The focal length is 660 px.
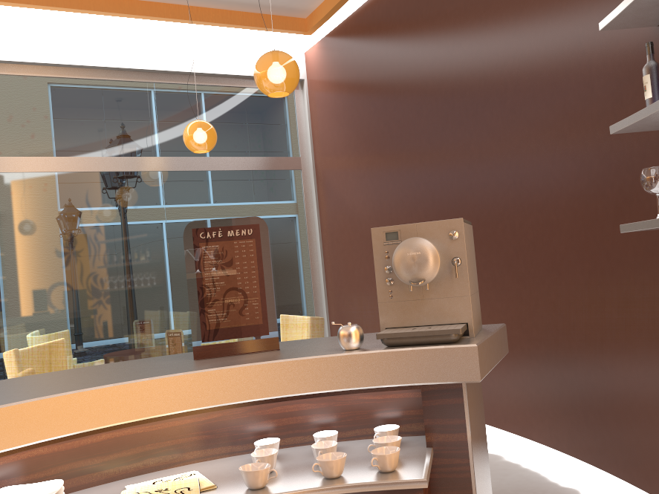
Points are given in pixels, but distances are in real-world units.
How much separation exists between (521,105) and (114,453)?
3.30 metres

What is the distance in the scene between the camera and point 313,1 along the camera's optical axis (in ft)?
21.4

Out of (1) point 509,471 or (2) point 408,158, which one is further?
(2) point 408,158

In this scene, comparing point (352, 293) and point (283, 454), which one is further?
point (352, 293)

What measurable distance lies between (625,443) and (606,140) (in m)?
1.55

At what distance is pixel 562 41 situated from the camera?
143 inches

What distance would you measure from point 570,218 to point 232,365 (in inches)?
102

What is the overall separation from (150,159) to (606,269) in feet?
15.3

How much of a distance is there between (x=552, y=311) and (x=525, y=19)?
1.78 meters

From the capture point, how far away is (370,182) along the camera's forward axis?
628cm

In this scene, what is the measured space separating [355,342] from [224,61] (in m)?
5.72

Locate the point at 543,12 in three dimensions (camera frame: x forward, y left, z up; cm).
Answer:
(381, -124, 136)

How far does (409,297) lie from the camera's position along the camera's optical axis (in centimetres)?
190

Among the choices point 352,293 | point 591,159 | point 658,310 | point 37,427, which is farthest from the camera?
point 352,293

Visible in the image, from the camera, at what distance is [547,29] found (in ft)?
12.4

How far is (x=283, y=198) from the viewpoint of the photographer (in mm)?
7233

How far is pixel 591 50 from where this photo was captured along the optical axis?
3.37m

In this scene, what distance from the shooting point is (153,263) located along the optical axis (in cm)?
655

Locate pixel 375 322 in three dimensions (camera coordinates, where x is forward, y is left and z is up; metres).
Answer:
(6.37, -0.45, -0.73)

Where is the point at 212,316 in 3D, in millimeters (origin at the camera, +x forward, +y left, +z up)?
(1981, 352, -210)

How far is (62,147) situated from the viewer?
20.5 ft

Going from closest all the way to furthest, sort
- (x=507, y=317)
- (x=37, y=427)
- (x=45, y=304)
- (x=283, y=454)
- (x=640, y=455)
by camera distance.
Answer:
(x=37, y=427) → (x=283, y=454) → (x=640, y=455) → (x=507, y=317) → (x=45, y=304)

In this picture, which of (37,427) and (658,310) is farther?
(658,310)
